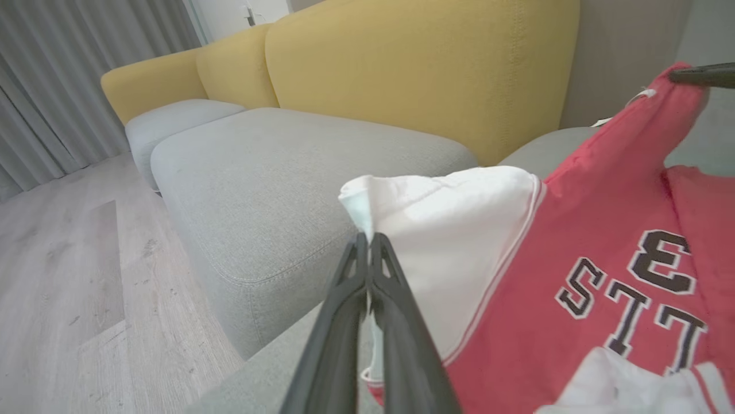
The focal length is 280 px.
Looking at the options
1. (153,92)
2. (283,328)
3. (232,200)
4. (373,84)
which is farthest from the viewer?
(153,92)

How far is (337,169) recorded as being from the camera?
0.53 meters

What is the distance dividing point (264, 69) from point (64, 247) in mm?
1231

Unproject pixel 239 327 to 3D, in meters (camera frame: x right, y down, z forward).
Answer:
(-0.177, 0.148, 0.383)

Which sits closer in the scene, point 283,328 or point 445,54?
point 283,328

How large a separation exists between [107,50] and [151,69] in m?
0.89

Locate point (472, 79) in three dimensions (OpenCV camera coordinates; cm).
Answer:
(21.7, -29.3, 57.9)

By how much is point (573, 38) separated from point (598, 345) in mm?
713

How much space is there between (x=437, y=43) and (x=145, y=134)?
4.507 ft

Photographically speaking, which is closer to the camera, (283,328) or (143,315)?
(283,328)

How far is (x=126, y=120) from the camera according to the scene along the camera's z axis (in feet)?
6.36

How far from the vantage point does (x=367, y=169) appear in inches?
20.41

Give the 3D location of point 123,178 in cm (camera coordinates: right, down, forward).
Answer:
(-167.6, -28.5, 186.2)

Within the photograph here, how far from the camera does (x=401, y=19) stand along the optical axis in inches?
25.31

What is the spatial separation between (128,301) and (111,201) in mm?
1085

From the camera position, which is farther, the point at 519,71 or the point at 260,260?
the point at 519,71

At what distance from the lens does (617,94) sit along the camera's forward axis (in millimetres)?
649

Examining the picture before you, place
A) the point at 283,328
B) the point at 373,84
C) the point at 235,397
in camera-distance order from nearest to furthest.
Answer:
the point at 235,397
the point at 283,328
the point at 373,84

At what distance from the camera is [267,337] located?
0.38 m

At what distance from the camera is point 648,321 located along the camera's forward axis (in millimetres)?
192

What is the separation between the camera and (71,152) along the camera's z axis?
2287mm

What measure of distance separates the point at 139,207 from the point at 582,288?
183.3 cm

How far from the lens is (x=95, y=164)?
7.723 feet
